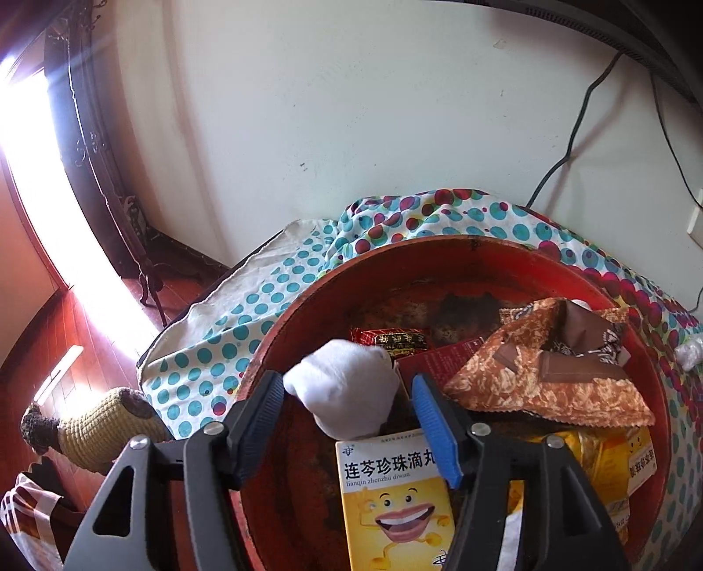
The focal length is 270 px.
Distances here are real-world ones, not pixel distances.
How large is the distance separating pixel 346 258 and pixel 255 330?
0.177 metres

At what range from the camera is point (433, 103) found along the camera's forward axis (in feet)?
0.986

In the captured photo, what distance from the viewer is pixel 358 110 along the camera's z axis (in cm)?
37.1

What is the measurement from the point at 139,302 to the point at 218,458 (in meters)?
1.556

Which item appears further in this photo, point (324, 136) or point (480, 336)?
point (324, 136)

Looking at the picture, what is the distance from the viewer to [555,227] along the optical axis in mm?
264

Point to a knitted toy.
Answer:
(101, 430)

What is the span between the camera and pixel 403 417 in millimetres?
138

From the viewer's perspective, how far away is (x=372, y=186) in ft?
1.534

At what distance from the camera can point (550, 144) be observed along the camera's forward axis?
0.238 m

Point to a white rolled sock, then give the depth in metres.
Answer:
(346, 386), 0.120 metres

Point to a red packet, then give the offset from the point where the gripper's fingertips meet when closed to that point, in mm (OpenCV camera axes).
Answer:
[390, 338], offset (29, -11, 45)

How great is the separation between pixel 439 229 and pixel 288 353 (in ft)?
0.754

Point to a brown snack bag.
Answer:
(544,374)

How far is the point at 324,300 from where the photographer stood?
0.639ft

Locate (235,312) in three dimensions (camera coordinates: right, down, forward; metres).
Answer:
(-0.189, 0.016, 0.432)

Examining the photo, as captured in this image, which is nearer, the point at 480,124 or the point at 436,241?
the point at 436,241

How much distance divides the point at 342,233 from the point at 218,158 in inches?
21.29

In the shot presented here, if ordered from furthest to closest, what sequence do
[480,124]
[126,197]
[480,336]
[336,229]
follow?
[126,197] > [336,229] > [480,124] > [480,336]

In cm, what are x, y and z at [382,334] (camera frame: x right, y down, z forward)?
(2.4, 2.1, 17.8)

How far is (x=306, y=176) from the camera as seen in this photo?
0.536 metres

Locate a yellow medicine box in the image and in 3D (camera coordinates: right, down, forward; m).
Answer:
(390,492), at (0.020, 0.088, 0.102)

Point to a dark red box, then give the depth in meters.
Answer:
(436,360), 0.152 meters
